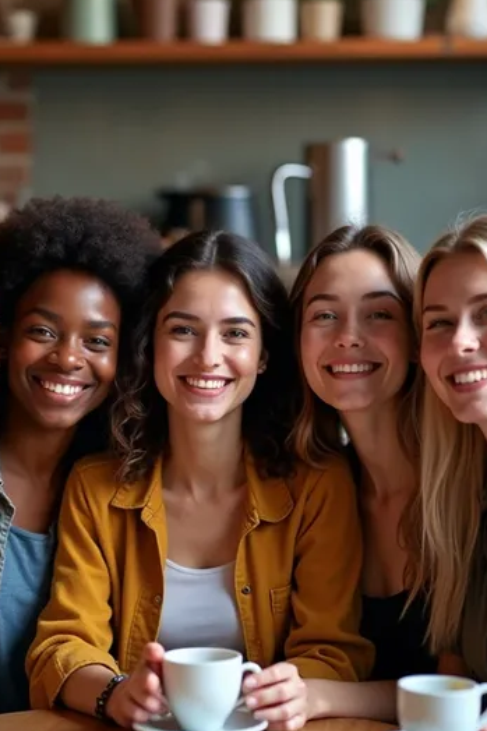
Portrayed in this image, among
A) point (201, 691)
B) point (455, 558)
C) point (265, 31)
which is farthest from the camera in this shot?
point (265, 31)

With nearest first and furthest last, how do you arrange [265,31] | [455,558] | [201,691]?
[201,691]
[455,558]
[265,31]

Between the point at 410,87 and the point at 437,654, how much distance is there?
2.64m

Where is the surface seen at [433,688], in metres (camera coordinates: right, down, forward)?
(0.20, 0.34, 1.43)

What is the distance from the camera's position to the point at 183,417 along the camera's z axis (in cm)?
199

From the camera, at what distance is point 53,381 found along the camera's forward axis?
1993 mm

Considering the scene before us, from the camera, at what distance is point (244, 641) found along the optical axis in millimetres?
1873

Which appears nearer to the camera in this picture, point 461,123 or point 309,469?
point 309,469

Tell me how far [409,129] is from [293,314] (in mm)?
2271

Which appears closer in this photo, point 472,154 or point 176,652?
point 176,652

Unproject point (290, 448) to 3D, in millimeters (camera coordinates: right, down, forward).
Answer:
(70, 123, 2006)

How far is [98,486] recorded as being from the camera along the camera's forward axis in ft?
6.36

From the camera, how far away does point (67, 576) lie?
6.11 feet

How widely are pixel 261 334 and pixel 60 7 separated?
256 cm

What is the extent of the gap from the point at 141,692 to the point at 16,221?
0.90m

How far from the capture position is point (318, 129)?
4203mm

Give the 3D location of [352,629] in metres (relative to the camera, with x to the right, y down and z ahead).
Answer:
(0.15, 0.36, 1.86)

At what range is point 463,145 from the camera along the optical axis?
4.19 meters

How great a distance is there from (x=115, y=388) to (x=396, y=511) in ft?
1.51

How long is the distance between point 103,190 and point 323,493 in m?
2.52

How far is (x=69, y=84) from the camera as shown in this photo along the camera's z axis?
4.28m

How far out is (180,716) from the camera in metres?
1.45
